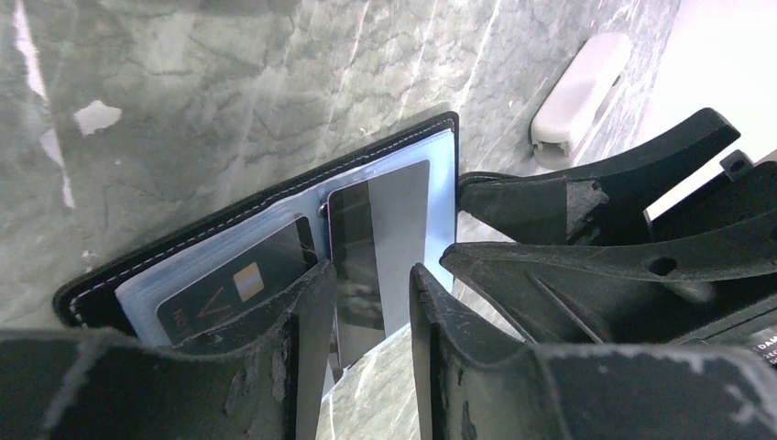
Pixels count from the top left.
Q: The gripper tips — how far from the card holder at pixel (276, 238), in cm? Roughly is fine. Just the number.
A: 4
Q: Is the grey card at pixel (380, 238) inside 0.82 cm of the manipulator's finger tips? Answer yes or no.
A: No
